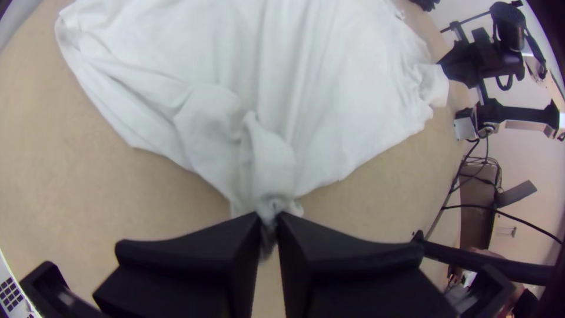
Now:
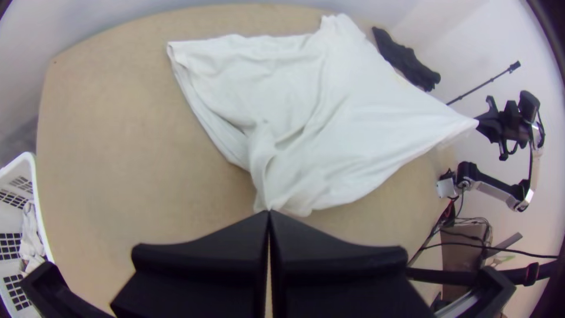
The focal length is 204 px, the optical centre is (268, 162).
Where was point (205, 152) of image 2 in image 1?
[97, 142]
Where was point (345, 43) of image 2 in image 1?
out of view
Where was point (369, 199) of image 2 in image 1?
[377, 158]
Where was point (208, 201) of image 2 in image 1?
[116, 217]
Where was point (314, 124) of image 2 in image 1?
[270, 47]
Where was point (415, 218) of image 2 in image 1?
[434, 171]
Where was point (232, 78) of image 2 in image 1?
[131, 15]
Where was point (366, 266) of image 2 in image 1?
on the gripper
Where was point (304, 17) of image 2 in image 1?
out of view
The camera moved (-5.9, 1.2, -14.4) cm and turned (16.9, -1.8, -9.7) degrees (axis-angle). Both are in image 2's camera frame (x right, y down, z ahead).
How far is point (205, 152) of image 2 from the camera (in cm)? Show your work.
In image 1: (97, 142)
Lens distortion: too large to triangulate
Depth by eye ~ 28.9 cm
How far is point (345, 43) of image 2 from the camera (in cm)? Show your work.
In image 1: out of view, so can't triangulate
Depth by eye ~ 46.2 cm
